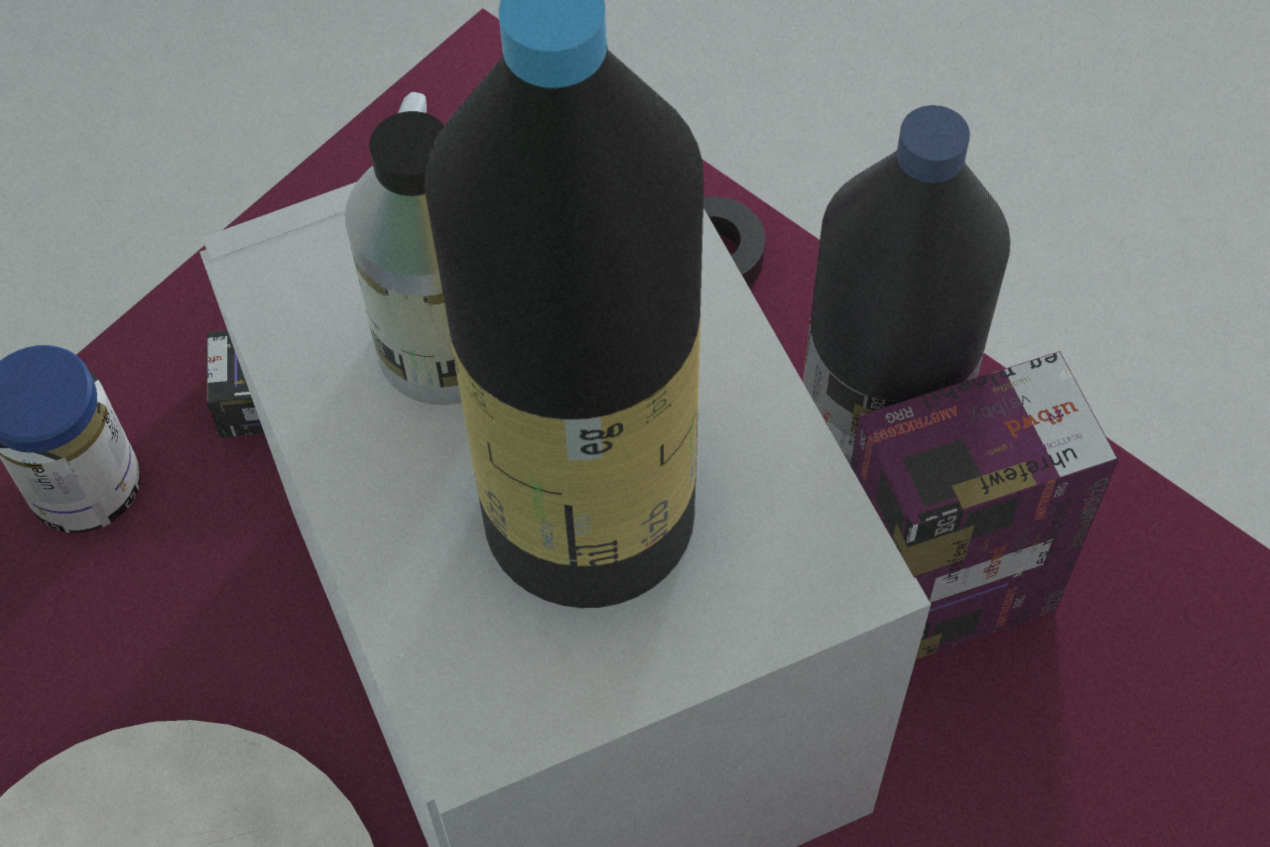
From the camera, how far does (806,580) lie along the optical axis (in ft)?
2.681

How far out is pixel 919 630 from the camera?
831 millimetres

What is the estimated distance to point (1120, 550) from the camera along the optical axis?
1.110 meters

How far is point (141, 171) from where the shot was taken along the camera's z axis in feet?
7.878

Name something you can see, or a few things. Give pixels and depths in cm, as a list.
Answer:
- bottle [904,277]: 90.2 cm

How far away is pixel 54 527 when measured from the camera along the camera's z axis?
111.5 cm

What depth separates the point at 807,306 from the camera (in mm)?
1191

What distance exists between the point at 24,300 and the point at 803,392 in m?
1.652

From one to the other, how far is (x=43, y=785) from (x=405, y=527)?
322mm

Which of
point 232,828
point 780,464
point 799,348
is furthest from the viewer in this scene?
point 799,348

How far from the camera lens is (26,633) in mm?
1094

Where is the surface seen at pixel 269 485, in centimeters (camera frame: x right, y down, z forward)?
(-20.7, 3.5, 113.7)

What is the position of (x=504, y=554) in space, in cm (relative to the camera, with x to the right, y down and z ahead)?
(-5.2, 5.3, 80.3)

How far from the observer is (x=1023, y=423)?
0.949 meters

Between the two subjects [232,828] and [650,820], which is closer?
[650,820]

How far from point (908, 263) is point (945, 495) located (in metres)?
0.112

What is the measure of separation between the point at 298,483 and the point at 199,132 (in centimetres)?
167.6

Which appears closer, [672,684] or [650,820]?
[672,684]
